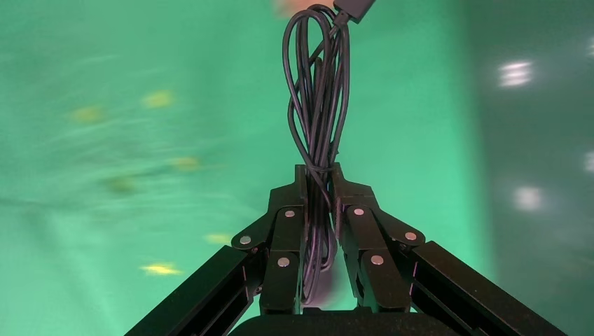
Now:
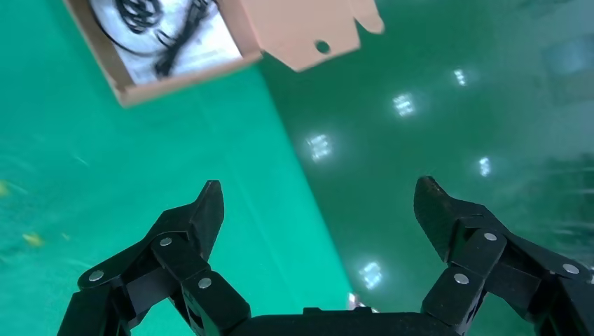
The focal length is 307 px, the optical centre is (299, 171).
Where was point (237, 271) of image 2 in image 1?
hidden
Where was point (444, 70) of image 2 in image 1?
out of view
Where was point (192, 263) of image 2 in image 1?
on the gripper
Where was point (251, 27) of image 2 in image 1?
out of view
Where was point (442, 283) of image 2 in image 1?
on the gripper
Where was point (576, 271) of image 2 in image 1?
on the gripper
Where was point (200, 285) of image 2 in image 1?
on the gripper
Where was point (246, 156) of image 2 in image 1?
[429, 110]
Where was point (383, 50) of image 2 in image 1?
out of view
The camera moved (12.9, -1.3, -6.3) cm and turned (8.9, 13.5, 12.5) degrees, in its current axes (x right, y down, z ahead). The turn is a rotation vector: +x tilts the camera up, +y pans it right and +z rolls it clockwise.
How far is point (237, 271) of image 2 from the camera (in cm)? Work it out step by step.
Match in image 1: hidden, so can't triangulate
Depth ≈ 42.3 cm
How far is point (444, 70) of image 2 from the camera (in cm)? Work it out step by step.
Match in image 1: out of view, so can't triangulate
Depth ≈ 74.1 cm
